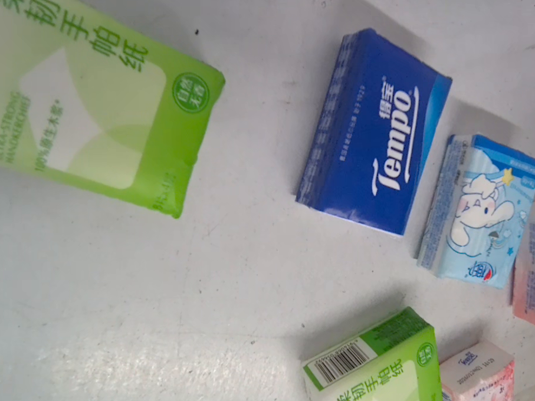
The dark blue Tempo packet at (384, 102) is where the green packet at (58, 97) has to end up. Which way does it move, left or right?
Answer:
right
Does the dark blue Tempo packet at (384, 102) come in wider than 1.1 inches?
Answer:
yes
